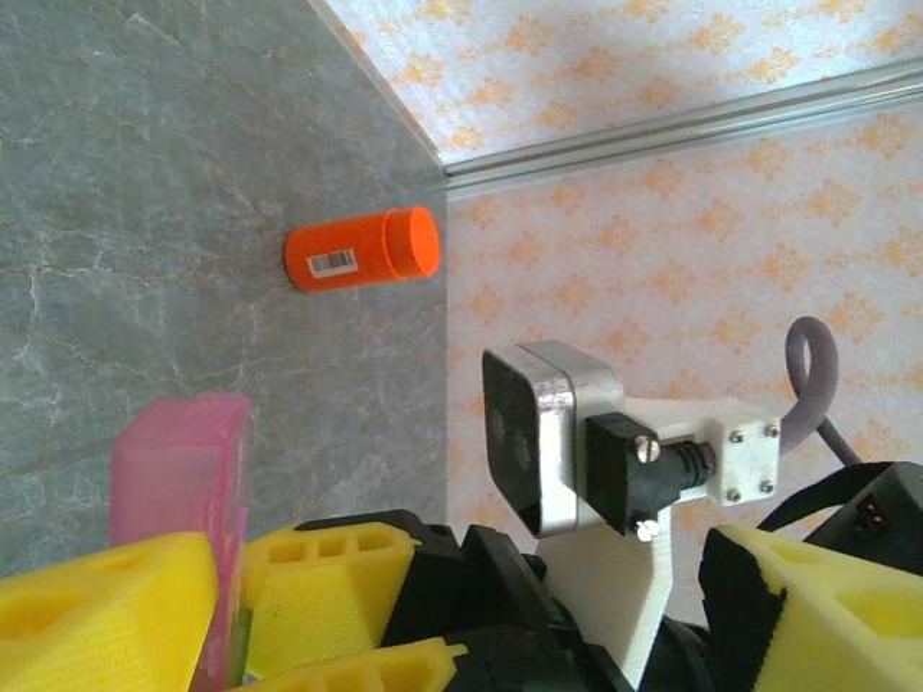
I'd like to know which is nearer the camera: the pink end box or the white barcode label.
pink end box
The orange bottle length in cm?
11.8
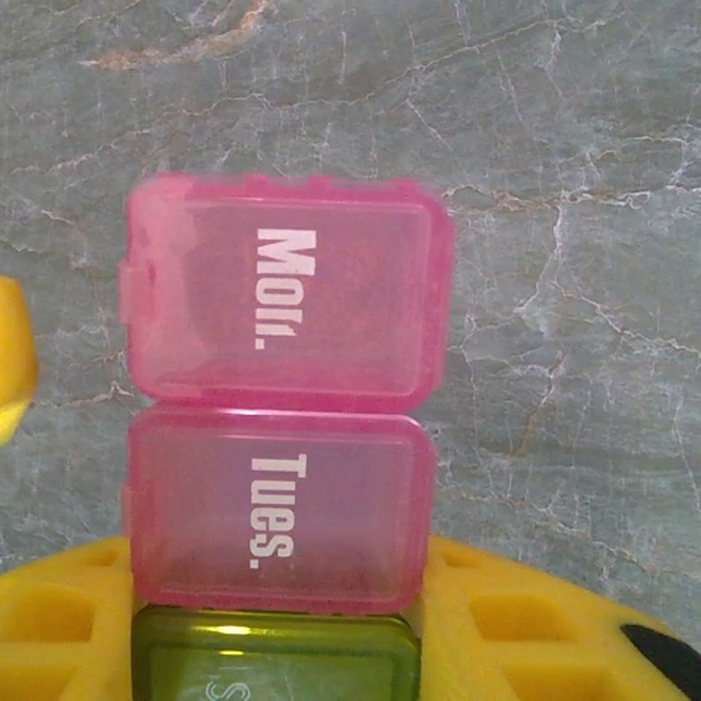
The pill organiser seen at [275, 295] length in cm?
4.0
